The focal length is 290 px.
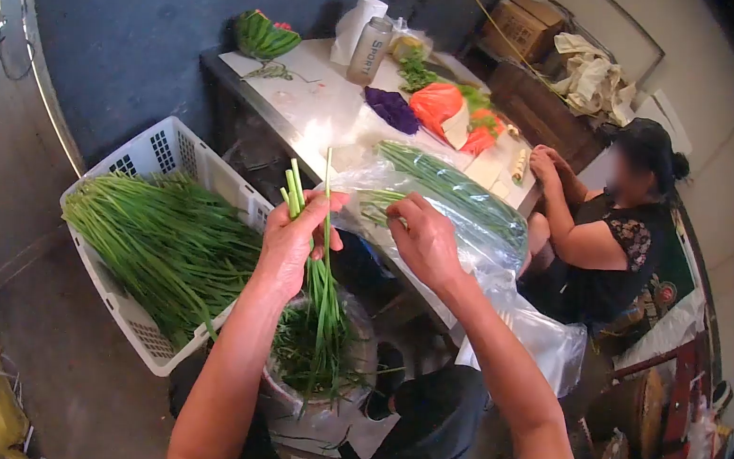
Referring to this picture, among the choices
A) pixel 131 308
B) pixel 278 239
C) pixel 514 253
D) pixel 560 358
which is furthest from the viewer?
pixel 560 358

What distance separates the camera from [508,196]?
68.4 cm

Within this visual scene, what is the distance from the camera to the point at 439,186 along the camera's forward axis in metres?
0.539

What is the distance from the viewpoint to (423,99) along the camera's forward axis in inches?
27.27

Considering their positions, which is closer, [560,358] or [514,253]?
[514,253]

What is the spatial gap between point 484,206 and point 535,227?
323mm

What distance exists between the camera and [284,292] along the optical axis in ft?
0.949

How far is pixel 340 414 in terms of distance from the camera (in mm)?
694

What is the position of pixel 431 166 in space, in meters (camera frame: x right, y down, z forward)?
(0.124, -0.122, 0.542)

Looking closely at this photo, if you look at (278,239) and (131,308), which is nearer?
(278,239)

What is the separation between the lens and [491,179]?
68.1 centimetres

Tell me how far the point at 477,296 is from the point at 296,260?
217 millimetres

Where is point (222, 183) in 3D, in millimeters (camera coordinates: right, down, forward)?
(-299, -100, 547)

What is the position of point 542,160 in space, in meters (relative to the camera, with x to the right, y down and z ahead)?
(0.552, -0.221, 0.774)

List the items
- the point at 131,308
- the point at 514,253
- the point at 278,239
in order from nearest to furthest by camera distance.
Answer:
1. the point at 278,239
2. the point at 131,308
3. the point at 514,253

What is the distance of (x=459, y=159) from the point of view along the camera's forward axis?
669 millimetres

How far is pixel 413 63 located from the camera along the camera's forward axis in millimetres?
829

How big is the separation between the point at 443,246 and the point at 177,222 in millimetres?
482

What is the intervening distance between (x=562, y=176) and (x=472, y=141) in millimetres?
421

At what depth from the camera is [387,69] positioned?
2.714ft

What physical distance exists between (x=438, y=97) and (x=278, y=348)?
74.0 centimetres

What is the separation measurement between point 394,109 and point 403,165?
21.1 centimetres
